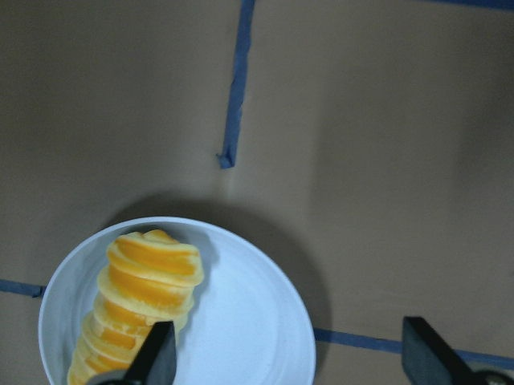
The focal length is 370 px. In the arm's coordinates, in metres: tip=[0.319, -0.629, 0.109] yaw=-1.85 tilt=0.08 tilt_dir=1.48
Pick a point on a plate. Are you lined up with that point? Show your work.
Plate: pixel (246, 334)
Spot straight below the gripper: (288, 251)
Offset right in the image ≈ -0.032 m
Offset up in the image ≈ -0.066 m
Image right, in the arm's axes = (cos(yaw), sin(yaw)) = (cos(-1.85), sin(-1.85)) = (-0.276, -0.961)
Image up, in the arm's axes = (-sin(yaw), cos(yaw)) = (0.961, -0.276)
Move = offset right * image right + offset up * image up = -0.032 * (-0.276, -0.961) + (-0.066) * (0.961, -0.276) = (-0.055, 0.049) m
Target = tip + move = (0.319, -0.629) + (-0.055, 0.049) = (0.264, -0.580) m
Distance to move = sqrt((-0.055)^2 + 0.049^2) = 0.074 m
Lined up (within 0.02 m)? 0.074 >= 0.02, so no
